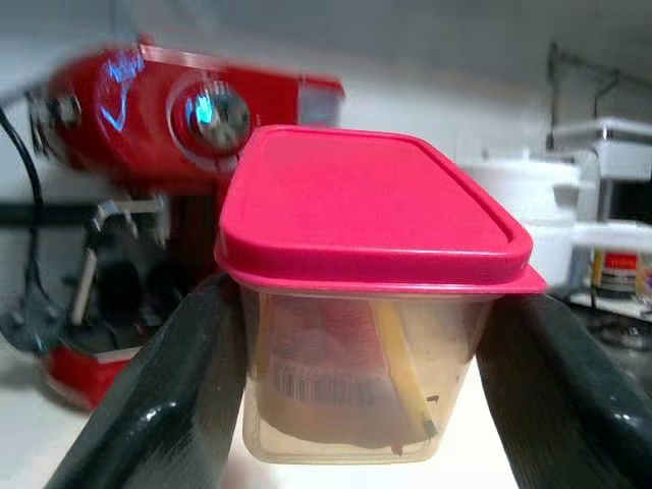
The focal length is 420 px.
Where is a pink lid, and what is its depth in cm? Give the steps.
Location: (331, 209)
Edges: (224, 205), (512, 218)
Size in pixels = sqrt((512 - 224)^2 + (218 - 205)^2) = 288 px
Real size: about 6.1 cm
Distance = focal length * real size / size in pixels = 420 * 6.1 / 288 = 8.9 cm
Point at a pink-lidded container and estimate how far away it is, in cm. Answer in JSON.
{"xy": [370, 257], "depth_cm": 7.1}
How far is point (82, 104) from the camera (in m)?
0.284
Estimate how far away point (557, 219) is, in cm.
52.2
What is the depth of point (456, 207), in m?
0.097
